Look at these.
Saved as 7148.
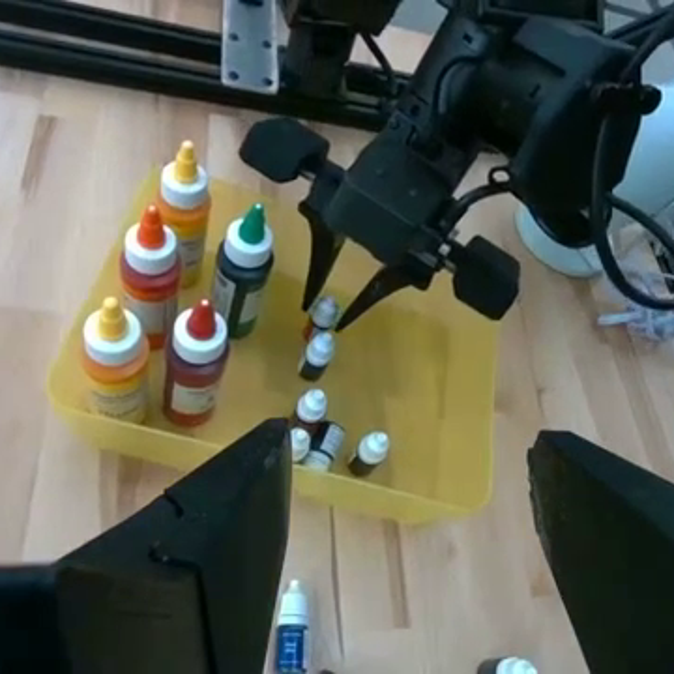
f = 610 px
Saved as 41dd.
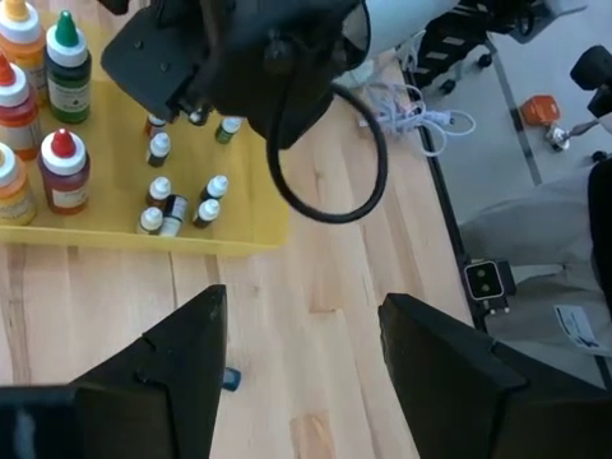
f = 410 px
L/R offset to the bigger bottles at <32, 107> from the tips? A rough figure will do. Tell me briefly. About 19 centimetres left, I think.
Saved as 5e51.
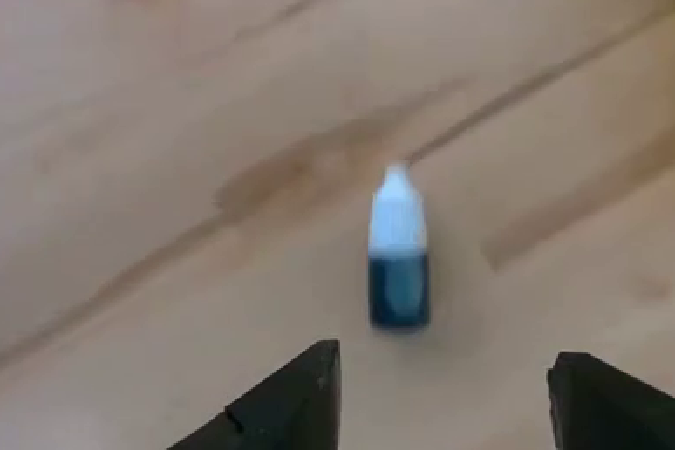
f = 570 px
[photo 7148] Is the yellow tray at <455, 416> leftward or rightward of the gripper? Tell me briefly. My answer: right.
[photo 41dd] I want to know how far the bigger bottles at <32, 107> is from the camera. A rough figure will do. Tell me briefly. Maybe 30 centimetres.
